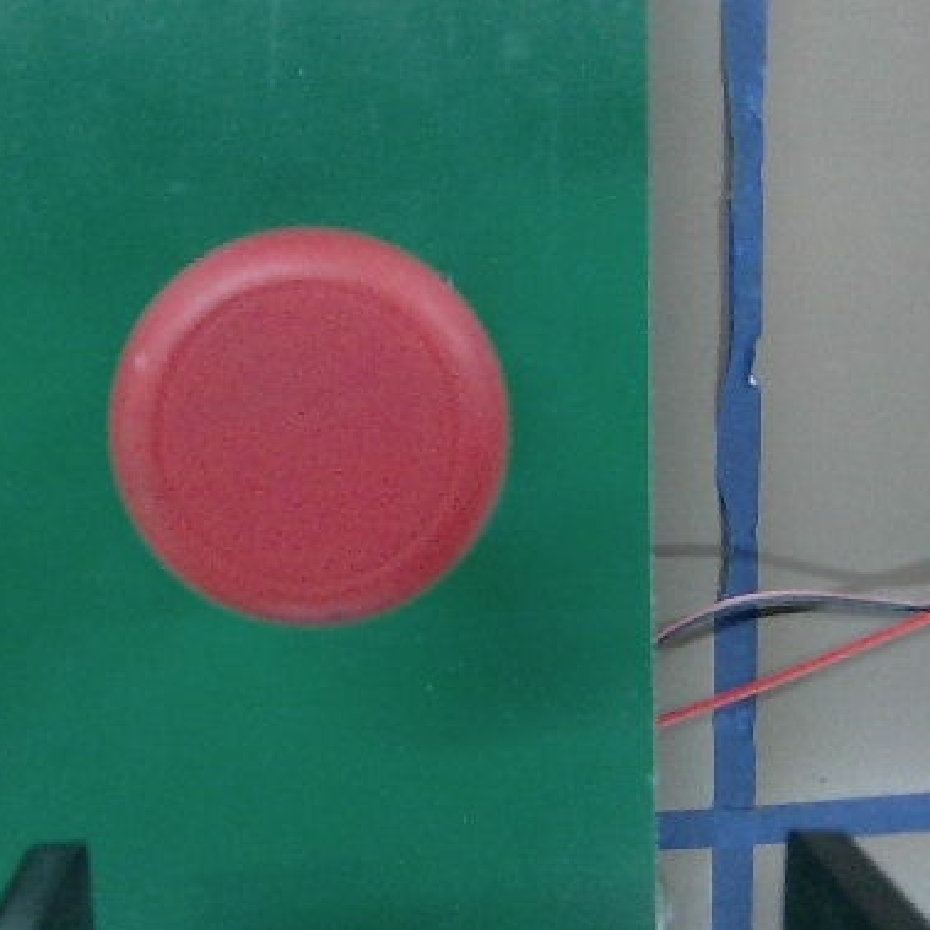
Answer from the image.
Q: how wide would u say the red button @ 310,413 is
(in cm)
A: 5.8 centimeters
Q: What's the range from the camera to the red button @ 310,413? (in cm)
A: 15.9 centimeters
